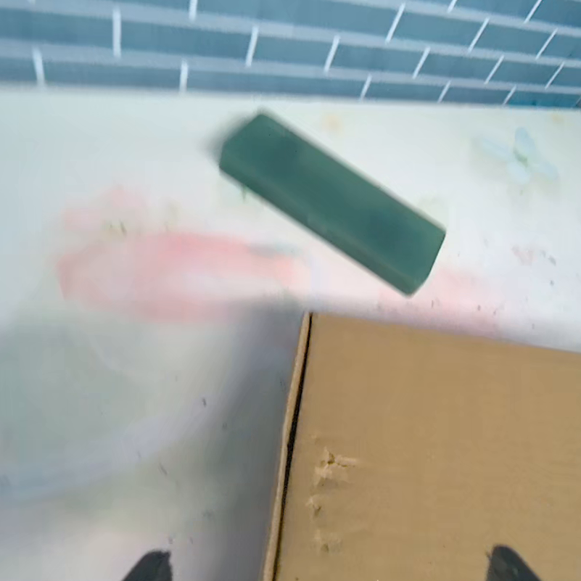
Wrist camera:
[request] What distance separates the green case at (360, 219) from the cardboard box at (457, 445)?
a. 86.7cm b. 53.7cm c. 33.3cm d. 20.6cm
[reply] d.
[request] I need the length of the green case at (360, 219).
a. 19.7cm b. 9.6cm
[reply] a.
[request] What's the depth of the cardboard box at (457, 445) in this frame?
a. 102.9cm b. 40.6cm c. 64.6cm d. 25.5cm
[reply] d.
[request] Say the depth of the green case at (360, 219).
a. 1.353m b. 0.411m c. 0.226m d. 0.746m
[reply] b.
